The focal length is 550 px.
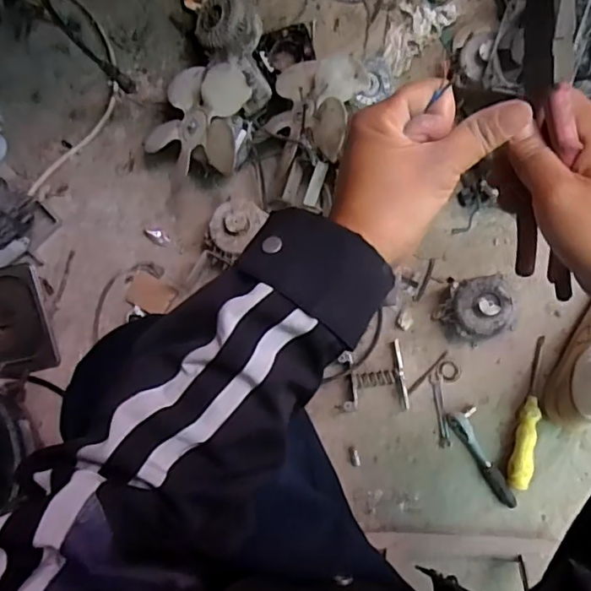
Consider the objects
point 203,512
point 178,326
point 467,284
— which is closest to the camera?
point 203,512

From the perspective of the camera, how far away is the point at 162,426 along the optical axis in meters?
0.273

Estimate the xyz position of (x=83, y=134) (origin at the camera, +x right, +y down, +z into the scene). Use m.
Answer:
(-0.323, -0.245, 0.834)

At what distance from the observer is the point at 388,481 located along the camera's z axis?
74.9 centimetres

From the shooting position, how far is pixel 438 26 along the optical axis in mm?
804

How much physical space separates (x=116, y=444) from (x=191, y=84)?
0.612 metres

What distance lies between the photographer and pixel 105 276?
81.0cm

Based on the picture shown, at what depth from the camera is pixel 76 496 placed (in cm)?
23.8

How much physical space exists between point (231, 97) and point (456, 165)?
0.488m

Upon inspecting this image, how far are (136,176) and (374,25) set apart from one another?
16.55 inches

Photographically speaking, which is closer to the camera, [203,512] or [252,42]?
[203,512]

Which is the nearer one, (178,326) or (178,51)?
(178,326)

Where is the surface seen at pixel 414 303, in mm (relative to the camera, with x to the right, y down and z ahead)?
(169, 11, 783)

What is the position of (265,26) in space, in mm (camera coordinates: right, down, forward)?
(-45, -405, 825)

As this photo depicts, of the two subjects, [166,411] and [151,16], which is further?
[151,16]

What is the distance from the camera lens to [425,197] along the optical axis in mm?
286

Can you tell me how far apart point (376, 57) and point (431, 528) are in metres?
0.662

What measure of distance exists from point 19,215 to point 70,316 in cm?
16.0

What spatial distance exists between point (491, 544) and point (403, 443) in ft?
0.563

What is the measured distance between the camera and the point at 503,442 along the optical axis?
750 mm

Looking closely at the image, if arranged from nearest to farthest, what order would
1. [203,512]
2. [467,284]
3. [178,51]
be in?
[203,512], [467,284], [178,51]

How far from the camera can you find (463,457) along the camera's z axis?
75.6 cm

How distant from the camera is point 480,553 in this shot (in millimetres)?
731
